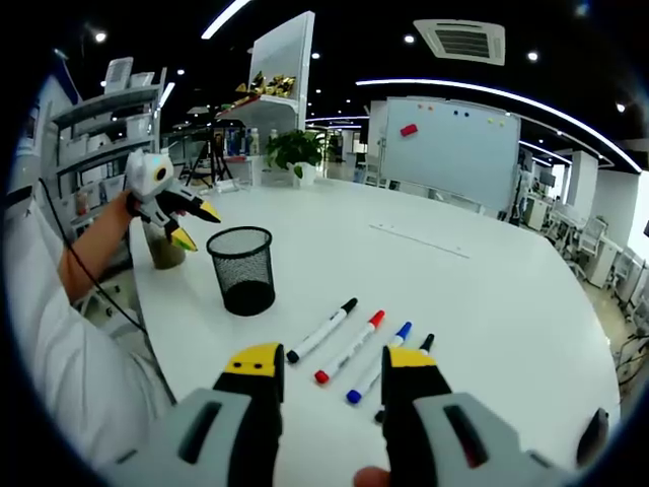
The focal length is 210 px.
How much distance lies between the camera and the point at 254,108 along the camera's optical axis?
1110 millimetres

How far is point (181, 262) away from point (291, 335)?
30.0cm

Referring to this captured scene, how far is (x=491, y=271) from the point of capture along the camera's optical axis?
15.46 inches

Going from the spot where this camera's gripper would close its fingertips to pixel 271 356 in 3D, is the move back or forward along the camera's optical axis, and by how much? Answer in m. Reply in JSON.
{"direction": "back", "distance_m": 0.040}

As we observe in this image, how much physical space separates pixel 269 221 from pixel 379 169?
107.7cm

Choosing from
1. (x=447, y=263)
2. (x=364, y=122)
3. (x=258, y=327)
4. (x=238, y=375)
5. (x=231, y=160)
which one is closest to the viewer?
(x=238, y=375)

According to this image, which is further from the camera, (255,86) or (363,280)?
(255,86)

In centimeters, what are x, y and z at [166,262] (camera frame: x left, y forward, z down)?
(33.9, 33.2, 3.8)

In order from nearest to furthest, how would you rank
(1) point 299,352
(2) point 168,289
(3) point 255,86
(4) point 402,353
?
1. (4) point 402,353
2. (1) point 299,352
3. (2) point 168,289
4. (3) point 255,86

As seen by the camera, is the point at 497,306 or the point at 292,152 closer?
the point at 497,306

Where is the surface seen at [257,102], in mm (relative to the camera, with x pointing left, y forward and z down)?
(463, 1009, -836)

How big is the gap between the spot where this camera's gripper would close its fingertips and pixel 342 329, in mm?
140

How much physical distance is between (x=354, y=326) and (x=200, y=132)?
6.187 m

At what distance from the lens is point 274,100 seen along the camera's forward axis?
1.013 m

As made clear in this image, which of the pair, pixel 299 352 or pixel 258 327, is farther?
pixel 258 327

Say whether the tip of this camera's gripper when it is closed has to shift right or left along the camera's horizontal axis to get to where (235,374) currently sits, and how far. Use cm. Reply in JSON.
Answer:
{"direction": "left", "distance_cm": 5.1}

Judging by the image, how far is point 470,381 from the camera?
17.0 centimetres

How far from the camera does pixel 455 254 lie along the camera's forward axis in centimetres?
46.5

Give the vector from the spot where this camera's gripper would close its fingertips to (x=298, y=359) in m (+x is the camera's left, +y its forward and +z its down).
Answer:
(0.050, 0.076, 0.070)

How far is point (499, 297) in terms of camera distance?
12.03 inches

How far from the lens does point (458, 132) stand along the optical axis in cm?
99.7

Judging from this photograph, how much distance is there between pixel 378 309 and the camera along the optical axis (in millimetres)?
294

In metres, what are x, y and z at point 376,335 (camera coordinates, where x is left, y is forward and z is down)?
(-0.053, 0.250, 0.117)

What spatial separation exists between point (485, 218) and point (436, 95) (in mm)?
4416

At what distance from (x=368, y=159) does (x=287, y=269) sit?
398.9cm

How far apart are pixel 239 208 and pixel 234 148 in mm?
875

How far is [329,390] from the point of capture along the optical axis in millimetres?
178
